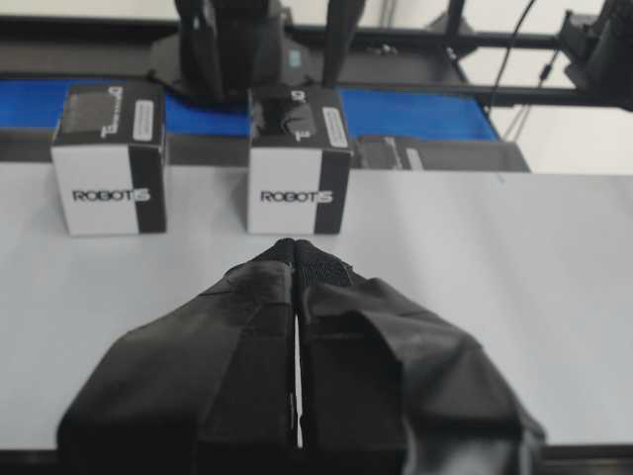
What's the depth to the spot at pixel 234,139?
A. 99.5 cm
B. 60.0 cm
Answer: B. 60.0 cm
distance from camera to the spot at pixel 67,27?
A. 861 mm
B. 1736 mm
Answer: A. 861 mm
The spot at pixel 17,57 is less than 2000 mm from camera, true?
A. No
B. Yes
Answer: B. Yes
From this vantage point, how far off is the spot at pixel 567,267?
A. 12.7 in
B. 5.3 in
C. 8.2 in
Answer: A. 12.7 in
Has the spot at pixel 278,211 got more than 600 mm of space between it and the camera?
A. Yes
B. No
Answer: B. No
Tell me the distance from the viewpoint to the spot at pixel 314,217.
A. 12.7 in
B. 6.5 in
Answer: A. 12.7 in
